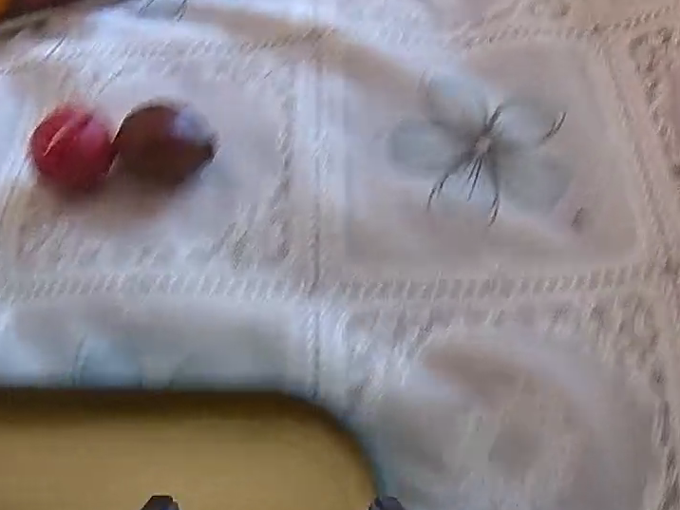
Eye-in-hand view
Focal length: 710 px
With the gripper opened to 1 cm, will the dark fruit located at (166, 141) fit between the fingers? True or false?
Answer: False.
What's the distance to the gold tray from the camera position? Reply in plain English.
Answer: About 25.6 cm.
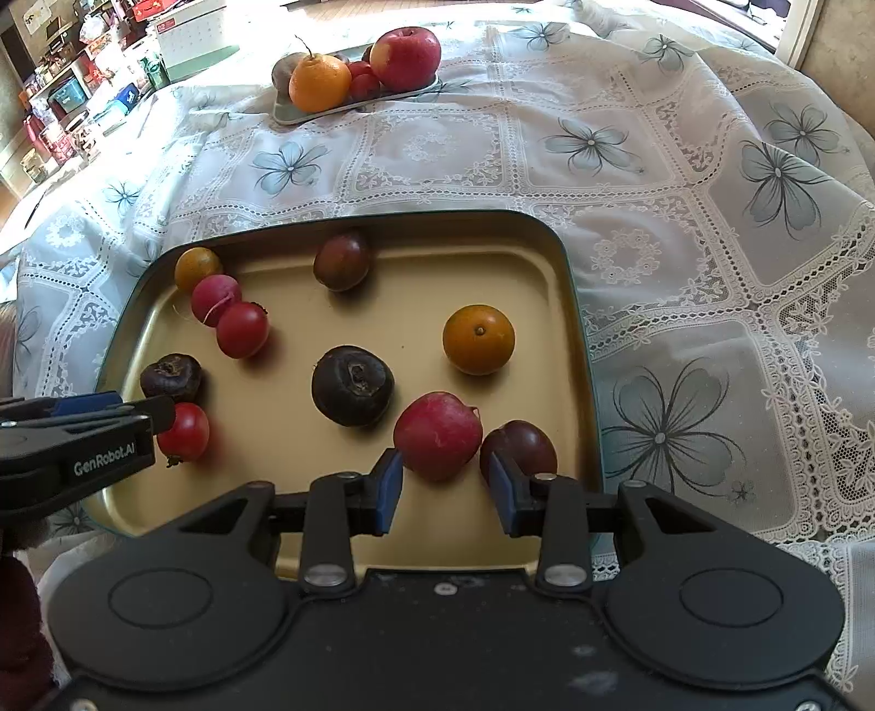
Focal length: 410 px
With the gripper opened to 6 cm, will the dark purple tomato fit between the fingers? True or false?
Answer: True.
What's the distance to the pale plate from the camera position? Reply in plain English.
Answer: About 37.2 cm.
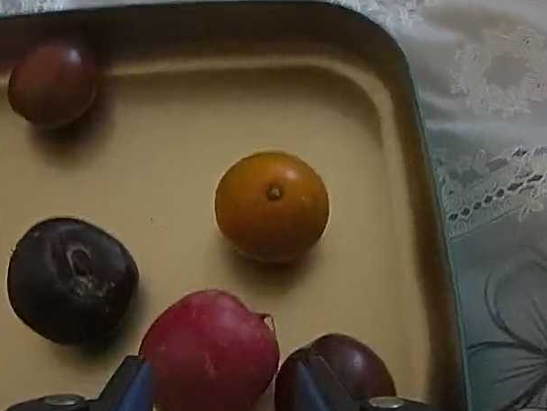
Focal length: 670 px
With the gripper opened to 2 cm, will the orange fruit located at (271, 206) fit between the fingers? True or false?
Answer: False.
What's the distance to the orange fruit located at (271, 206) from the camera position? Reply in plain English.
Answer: About 21.2 cm.
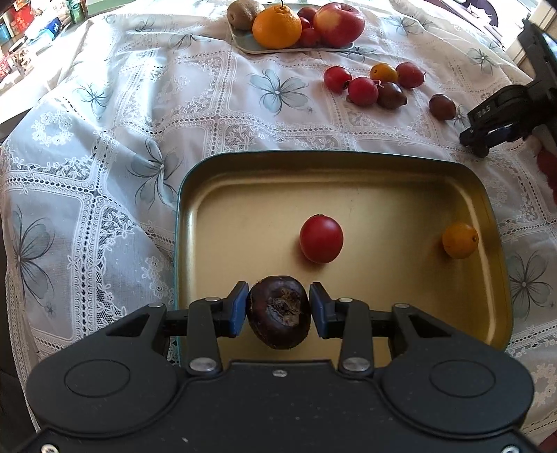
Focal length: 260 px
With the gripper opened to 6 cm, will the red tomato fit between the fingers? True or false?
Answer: True.
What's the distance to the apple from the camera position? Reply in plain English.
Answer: About 28.1 cm.
